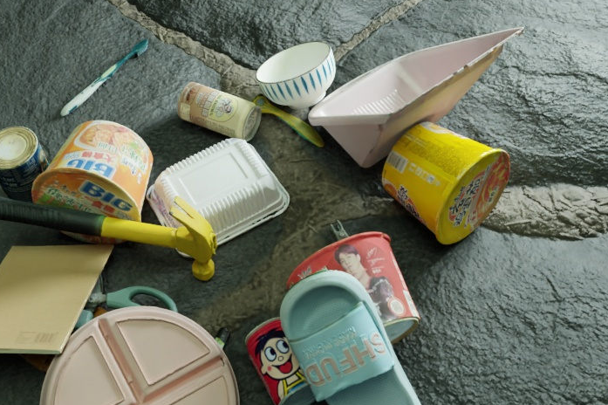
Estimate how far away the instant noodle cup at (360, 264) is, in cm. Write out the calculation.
Opposite edges: (302, 261), (420, 321)
Physical size ≈ 15.5 cm
Size in pixels = √((420 − 302)² + (321 − 261)²) = 132 px
Focal length ≈ 800 px
Depth = focal length × physical size ÷ size in pixels = 800 × 15.5 ÷ 132 = 93.9 cm
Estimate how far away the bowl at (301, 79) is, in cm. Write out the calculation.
Opposite edges: (256, 74), (335, 74)
Physical size ≈ 11.7 cm
Size in pixels = 335 − 256 = 79 px
Depth = focal length × physical size ÷ size in pixels = 800 × 11.7 ÷ 79 = 118.5 cm
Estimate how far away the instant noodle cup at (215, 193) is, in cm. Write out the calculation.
Opposite edges: (160, 223), (269, 167)
Physical size ≈ 16.8 cm
Size in pixels = √((269 − 160)² + (223 − 167)²) = 123 px
Depth = focal length × physical size ÷ size in pixels = 800 × 16.8 ÷ 123 = 109.3 cm
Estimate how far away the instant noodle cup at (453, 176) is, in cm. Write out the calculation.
Opposite edges: (403, 134), (489, 215)
Physical size ≈ 15.2 cm
Size in pixels = √((489 − 403)² + (215 − 134)²) = 118 px
Depth = focal length × physical size ÷ size in pixels = 800 × 15.2 ÷ 118 = 103.1 cm
